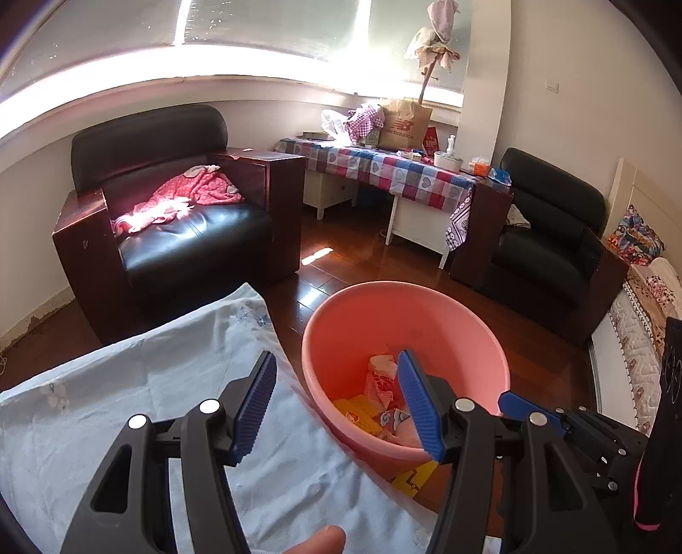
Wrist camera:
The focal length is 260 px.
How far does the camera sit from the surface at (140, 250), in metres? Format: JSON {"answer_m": 0.625}
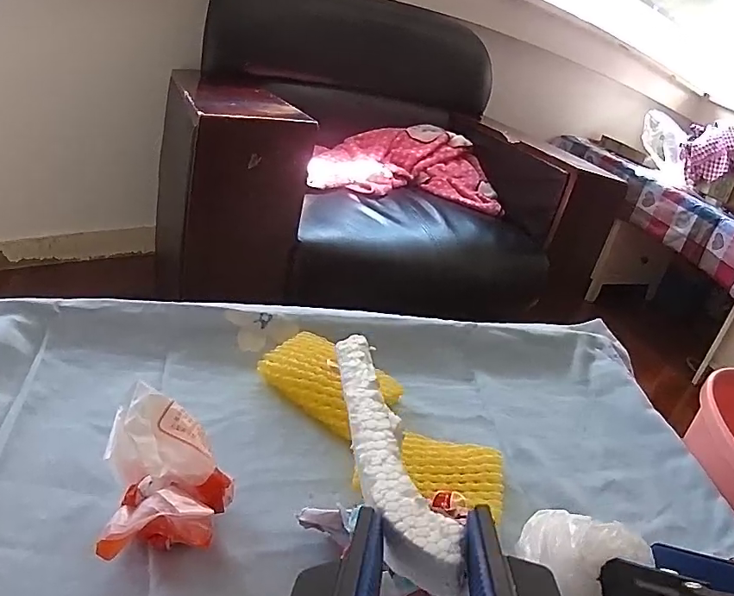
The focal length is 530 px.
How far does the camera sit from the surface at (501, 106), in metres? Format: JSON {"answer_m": 1.693}
